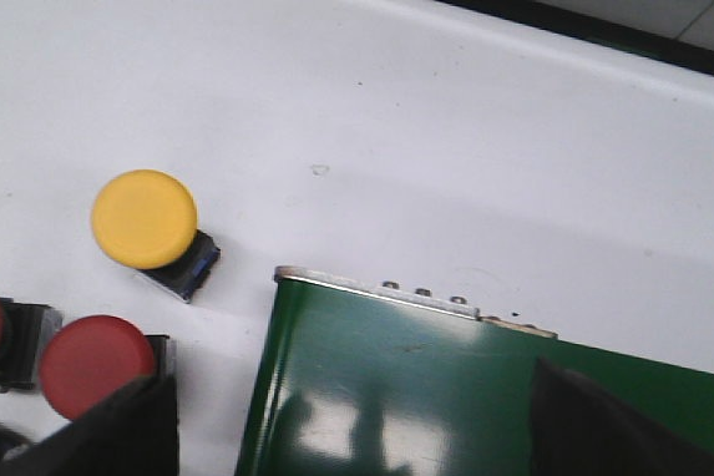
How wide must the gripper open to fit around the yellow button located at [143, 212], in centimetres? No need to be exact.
4
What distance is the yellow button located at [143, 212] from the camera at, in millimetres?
231
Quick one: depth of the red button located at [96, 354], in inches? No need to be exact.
9
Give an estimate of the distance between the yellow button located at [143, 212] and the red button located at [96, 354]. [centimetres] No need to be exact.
5
